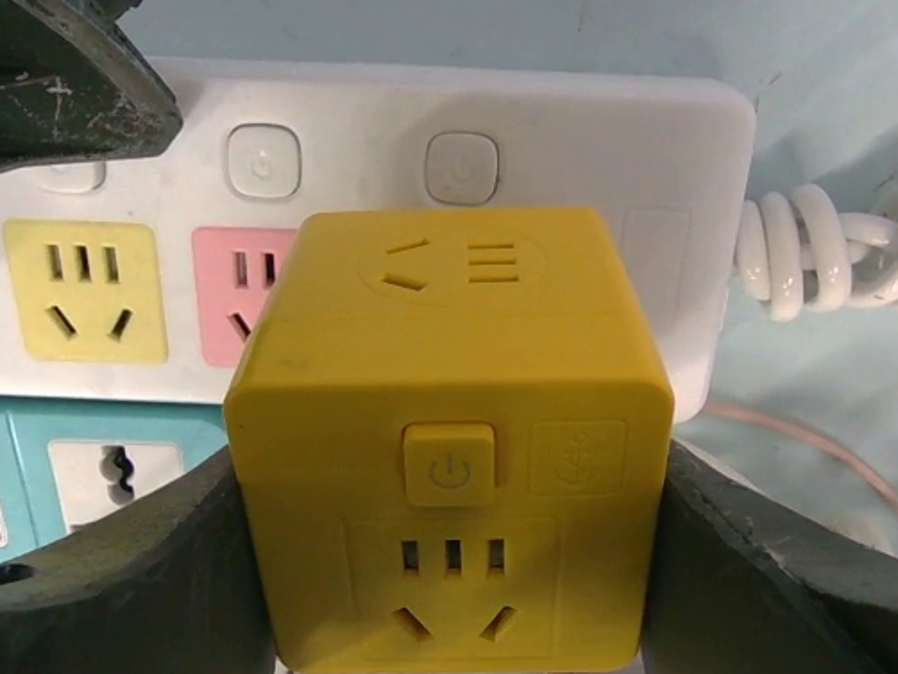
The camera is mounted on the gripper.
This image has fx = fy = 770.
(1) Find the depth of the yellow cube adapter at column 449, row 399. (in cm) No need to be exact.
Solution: It's 10 centimeters away.
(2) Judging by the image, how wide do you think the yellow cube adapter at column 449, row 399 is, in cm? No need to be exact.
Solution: About 6 centimeters across.
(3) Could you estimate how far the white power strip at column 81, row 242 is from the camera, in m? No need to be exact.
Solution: Somewhere near 0.17 meters.
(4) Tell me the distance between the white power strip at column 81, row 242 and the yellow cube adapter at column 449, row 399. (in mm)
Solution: Estimated: 111 millimeters.
